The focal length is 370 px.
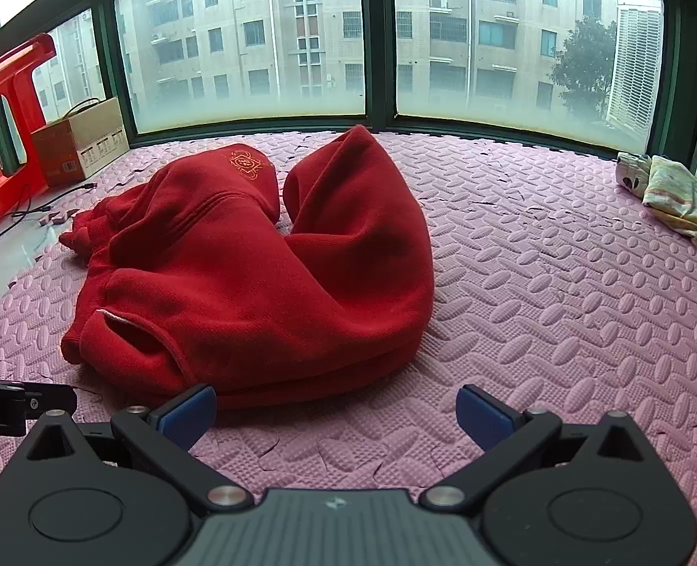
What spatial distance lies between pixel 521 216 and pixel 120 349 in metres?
0.386

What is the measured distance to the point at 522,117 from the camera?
62.1 cm

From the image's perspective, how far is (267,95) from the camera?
2.247 ft

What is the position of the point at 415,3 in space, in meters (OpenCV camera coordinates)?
(0.126, -0.505, 0.523)

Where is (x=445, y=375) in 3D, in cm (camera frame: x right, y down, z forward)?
(5.6, 5.3, 20.6)

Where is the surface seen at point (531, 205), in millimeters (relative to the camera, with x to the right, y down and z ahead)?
(215, -92, 391)

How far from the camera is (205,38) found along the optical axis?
612 millimetres

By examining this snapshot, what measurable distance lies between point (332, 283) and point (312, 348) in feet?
0.187

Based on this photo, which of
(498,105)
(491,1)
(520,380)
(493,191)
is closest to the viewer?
(520,380)

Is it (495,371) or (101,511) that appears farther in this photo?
(495,371)

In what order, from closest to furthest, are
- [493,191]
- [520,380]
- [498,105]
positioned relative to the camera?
[520,380] < [493,191] < [498,105]

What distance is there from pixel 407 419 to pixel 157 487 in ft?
0.496

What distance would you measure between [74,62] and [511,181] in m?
1.029

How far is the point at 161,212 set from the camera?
26.6 centimetres

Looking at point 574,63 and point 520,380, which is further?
point 574,63

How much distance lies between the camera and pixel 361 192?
25.4cm

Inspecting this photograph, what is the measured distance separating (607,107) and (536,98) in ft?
0.547

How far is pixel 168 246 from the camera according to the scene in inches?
10.52

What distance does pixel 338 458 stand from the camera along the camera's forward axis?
16.6 cm

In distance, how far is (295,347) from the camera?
0.180 meters

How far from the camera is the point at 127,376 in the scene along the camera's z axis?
0.178 m

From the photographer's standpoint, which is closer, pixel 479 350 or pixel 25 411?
pixel 25 411

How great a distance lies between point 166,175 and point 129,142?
2.051 feet
